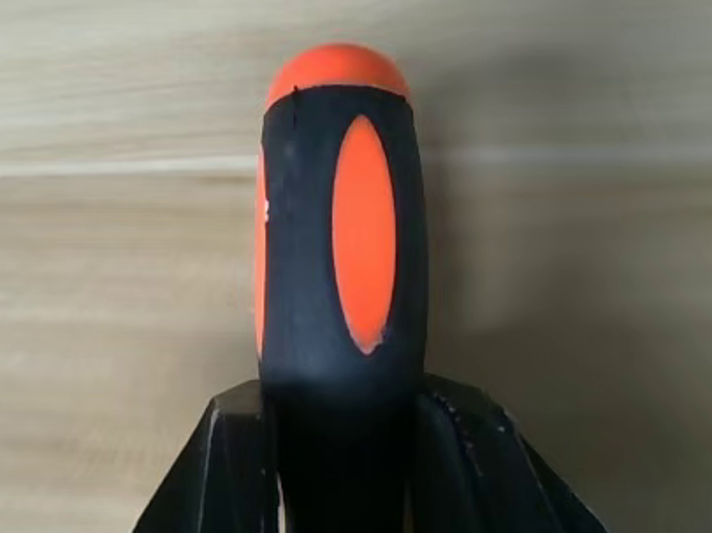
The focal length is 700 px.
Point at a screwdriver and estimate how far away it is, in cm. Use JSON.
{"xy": [334, 357], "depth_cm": 8.6}
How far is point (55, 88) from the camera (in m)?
0.15
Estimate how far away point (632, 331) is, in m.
0.11
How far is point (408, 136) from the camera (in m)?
0.09
